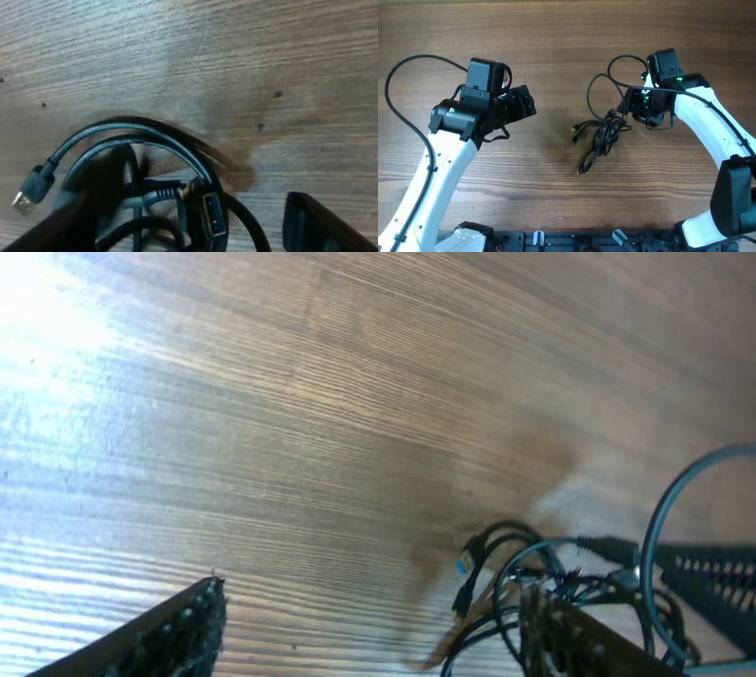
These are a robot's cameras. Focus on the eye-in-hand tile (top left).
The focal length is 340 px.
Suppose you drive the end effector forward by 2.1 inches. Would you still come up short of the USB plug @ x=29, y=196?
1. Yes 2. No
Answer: 1.
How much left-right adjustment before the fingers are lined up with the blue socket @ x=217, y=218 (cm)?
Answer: 1.0 centimeters to the right
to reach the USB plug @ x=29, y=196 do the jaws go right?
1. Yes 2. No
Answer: 2.
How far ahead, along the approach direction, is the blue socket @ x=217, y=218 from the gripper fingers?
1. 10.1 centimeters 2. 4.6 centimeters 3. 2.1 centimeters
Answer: 2.
